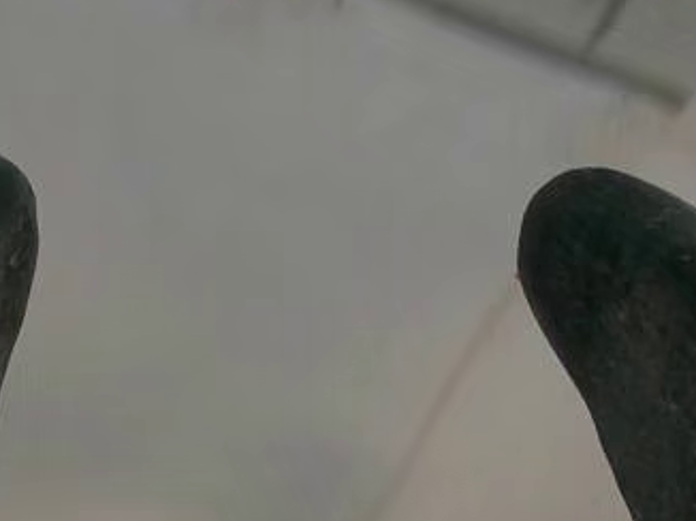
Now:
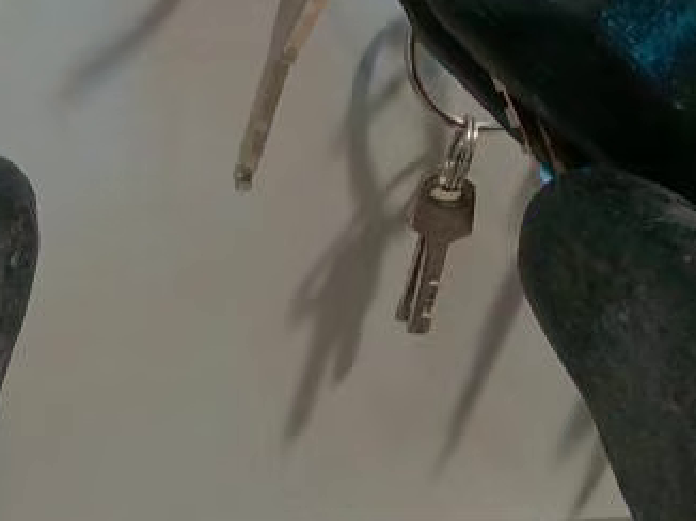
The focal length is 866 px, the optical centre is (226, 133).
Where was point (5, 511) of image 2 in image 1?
out of view
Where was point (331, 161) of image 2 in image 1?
out of view
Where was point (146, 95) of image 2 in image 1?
out of view
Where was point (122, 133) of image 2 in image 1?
out of view
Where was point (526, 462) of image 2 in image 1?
out of view
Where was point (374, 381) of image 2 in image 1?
out of view
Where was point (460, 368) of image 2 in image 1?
out of view
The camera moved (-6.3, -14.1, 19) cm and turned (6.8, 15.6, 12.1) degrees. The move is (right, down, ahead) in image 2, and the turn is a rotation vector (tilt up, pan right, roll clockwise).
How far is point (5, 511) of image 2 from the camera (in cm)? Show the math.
Same point in image 1: out of view, so can't triangulate
Depth ≈ 20.4 cm
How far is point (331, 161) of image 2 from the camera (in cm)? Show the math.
Same point in image 1: out of view, so can't triangulate
Depth ≈ 20.6 cm
